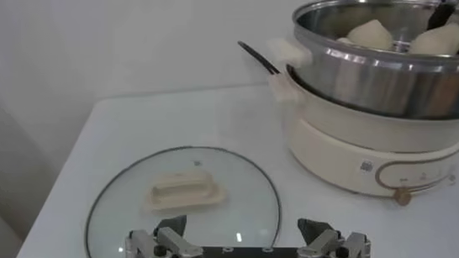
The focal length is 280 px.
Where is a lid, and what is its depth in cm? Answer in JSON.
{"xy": [203, 182], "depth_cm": 39.2}
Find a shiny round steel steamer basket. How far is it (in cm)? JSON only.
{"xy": [393, 84], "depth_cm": 30.6}
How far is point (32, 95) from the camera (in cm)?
62.5
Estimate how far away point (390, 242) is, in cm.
36.1
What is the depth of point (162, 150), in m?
0.51
